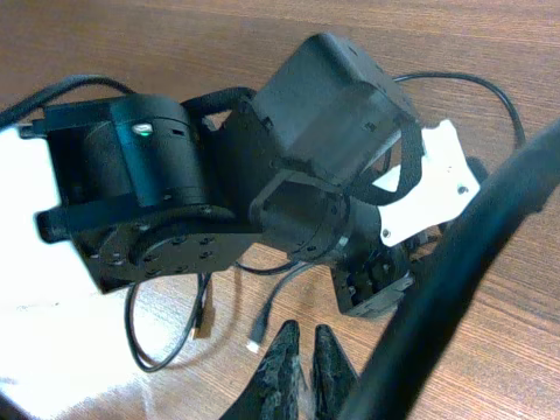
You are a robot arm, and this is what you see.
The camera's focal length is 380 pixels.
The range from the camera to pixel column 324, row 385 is 64 mm.
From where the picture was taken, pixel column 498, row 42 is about 383 mm away.
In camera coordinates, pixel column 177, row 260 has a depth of 163 mm.
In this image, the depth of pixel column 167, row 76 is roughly 561 mm.
